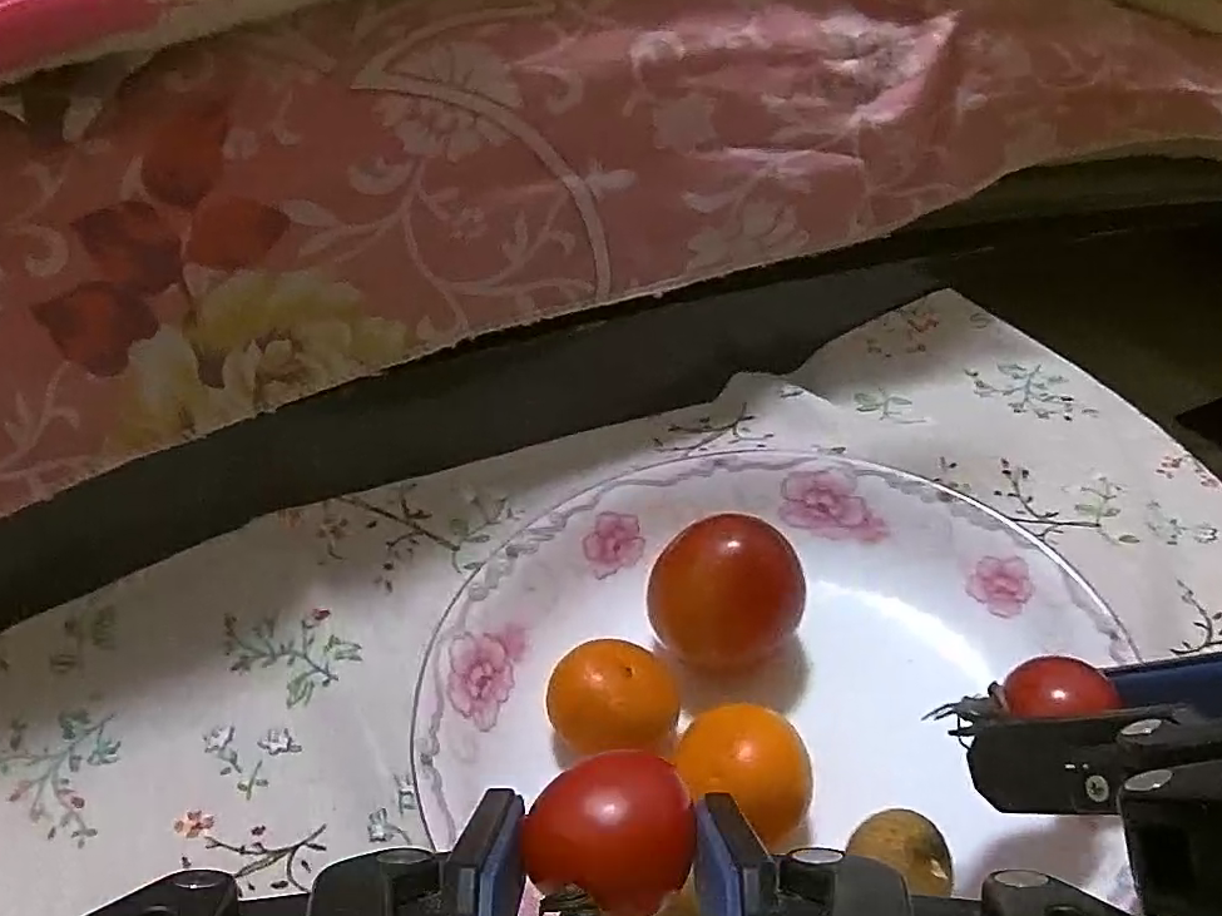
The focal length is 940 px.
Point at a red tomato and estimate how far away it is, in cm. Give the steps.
Location: (607, 827)
Edges: (586, 892), (649, 751)
Apparent size = √((649 - 586)² + (892 - 751)²) = 154 px
Physical size ≈ 2.4 cm
Distance = focal length × physical size / apparent size = 940 × 2.4 / 154 = 14.6 cm
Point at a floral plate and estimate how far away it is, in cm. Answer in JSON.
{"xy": [928, 590], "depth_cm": 26.2}
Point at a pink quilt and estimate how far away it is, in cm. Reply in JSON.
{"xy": [50, 285], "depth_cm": 22.3}
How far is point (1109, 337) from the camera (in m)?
0.457
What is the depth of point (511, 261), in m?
0.280
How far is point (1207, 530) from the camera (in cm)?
29.2
